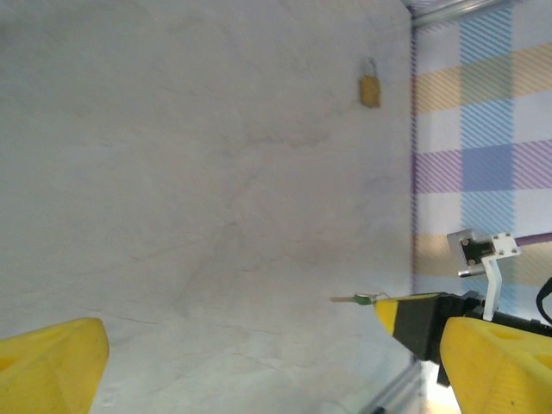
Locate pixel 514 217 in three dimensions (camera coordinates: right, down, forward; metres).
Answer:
(0.455, 0.018, 0.626)

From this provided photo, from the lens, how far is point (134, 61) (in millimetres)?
236

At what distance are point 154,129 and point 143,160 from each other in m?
0.03

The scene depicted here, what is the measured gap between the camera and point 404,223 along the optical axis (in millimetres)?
641

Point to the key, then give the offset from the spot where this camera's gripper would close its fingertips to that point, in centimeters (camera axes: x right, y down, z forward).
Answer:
(354, 298), offset (11.7, 9.4, 38.7)

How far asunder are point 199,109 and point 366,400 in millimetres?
486

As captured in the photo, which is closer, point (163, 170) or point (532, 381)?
point (532, 381)

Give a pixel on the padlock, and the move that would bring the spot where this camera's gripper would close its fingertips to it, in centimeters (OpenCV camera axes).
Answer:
(370, 89), offset (14.7, -21.1, 40.8)

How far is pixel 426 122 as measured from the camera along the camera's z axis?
28.86 inches

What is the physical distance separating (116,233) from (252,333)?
166mm

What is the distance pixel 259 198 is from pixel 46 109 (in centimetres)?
18.9

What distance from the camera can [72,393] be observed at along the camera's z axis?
79 millimetres

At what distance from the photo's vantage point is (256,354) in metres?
0.33

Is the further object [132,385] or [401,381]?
[401,381]

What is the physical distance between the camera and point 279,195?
35.7 cm

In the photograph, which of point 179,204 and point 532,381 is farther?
point 179,204

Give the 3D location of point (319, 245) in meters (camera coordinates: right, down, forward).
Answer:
(0.059, 0.045, 0.414)

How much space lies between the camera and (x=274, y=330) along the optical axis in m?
0.35

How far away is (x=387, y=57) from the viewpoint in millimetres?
584
